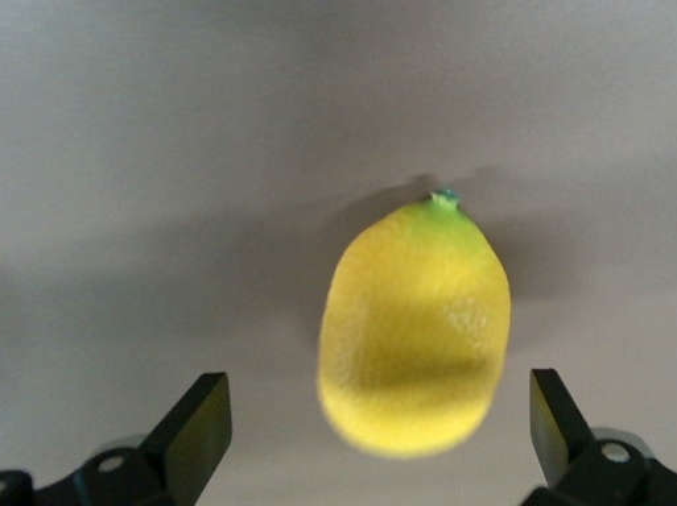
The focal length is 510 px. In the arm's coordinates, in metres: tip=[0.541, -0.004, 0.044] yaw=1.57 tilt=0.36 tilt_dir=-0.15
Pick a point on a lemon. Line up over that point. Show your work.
Lemon: at (416, 328)
Going straight down, the gripper lands at: (381, 377)
Gap right in the image ~ 0.012 m
Gap up in the image ~ 0.025 m
Image right, in the arm's axes = (cos(yaw), sin(yaw)) = (cos(1.57), sin(1.57)) = (0.001, 1.000)
Image up, in the arm's axes = (-sin(yaw), cos(yaw)) = (-1.000, 0.001)
Move = gap right * image right + gap up * image up = 0.012 * (0.001, 1.000) + 0.025 * (-1.000, 0.001) = (-0.025, 0.012) m
New position = tip + move = (0.541, -0.004) + (-0.025, 0.012) = (0.516, 0.008) m
Length of the move = sqrt((-0.025)**2 + 0.012**2) = 0.028 m
Lined up already (within 0.02 m)? 0.028 >= 0.02, so no
